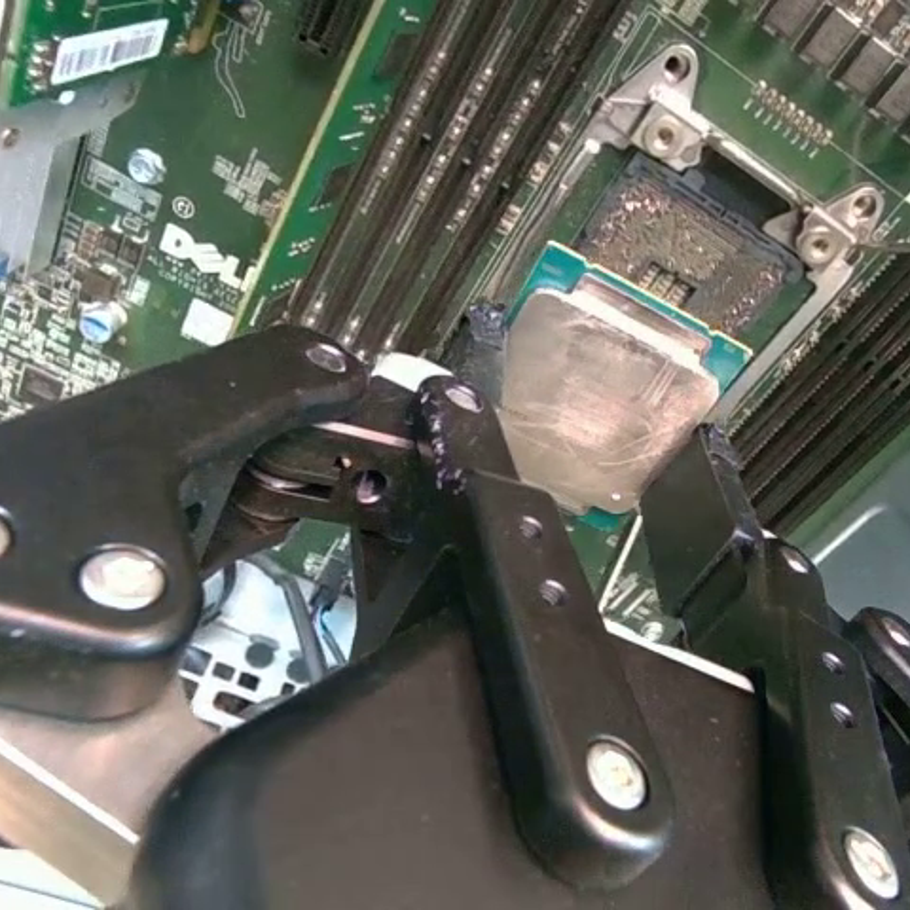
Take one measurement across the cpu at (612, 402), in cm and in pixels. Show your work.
Real size ≈ 4.0 cm
Edges: (505, 343), (681, 441)
Size in pixels = √((681 - 505)² + (441 - 343)²) = 201 px
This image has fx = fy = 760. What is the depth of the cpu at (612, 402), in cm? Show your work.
Distance from the camera = focal length · real size / size in pixels = 760 · 4.0 / 201 = 15.1 cm
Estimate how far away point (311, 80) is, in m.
0.165
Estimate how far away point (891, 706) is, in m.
0.105
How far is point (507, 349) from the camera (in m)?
0.138
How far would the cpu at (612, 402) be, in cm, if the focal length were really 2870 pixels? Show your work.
Distance from the camera = focal length · real size / size in pixels = 2870 · 4.0 / 201 = 57.1 cm
